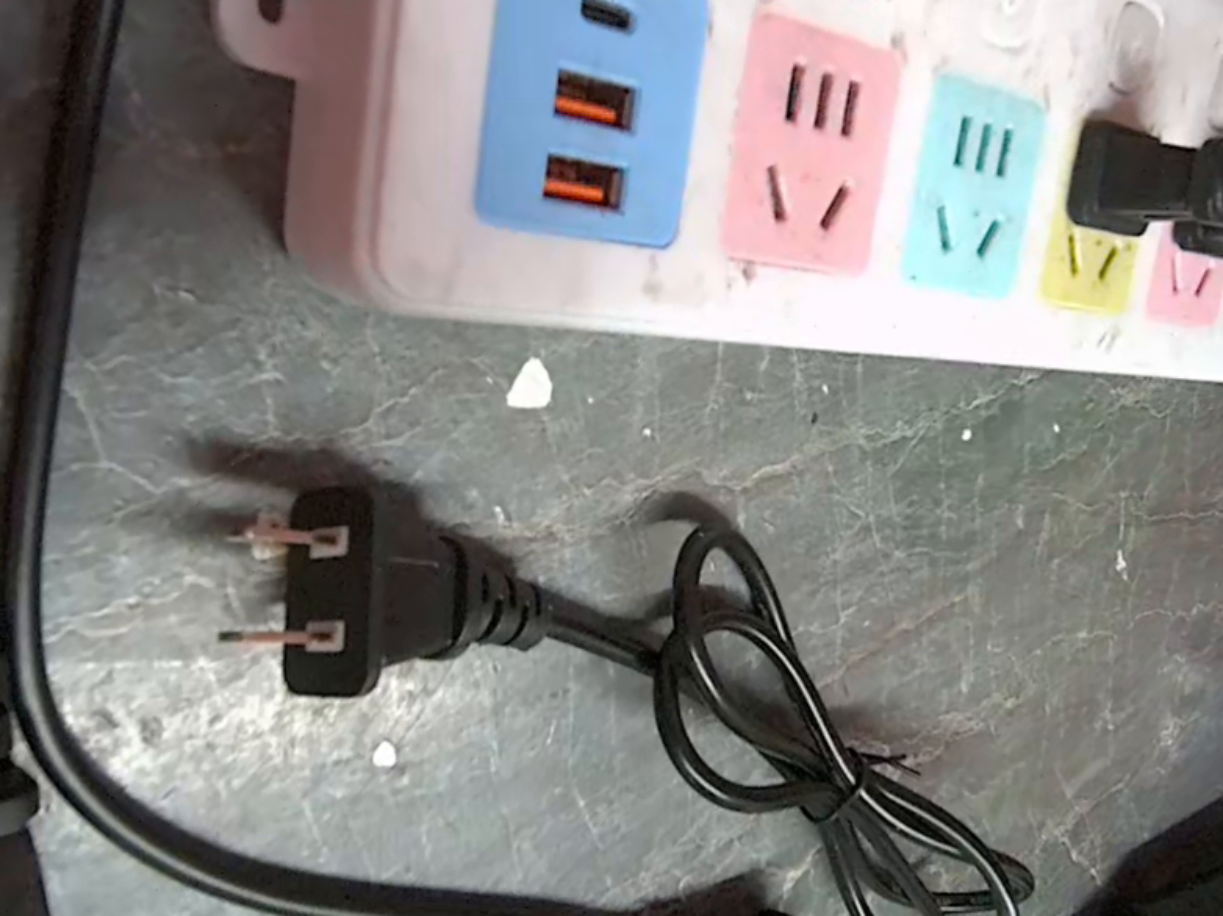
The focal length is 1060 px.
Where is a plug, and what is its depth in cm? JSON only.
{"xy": [398, 590], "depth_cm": 15.4}
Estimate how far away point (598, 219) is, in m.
0.14
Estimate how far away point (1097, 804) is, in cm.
33.8
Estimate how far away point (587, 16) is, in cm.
13.7
